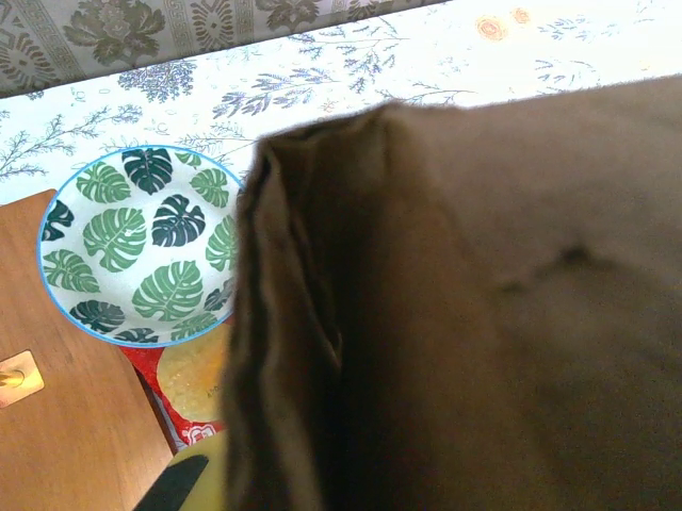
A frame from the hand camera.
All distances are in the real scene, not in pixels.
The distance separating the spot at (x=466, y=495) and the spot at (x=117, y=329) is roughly 22 centimetres.
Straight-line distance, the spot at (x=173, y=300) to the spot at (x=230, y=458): 23 centimetres.
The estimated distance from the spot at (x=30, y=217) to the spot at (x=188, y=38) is 19 centimetres.
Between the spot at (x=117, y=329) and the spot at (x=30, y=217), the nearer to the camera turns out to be the spot at (x=117, y=329).
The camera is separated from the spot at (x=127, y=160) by 25 centimetres.
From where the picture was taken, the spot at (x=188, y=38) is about 34 centimetres away.
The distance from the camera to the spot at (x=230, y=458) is 6 centimetres.
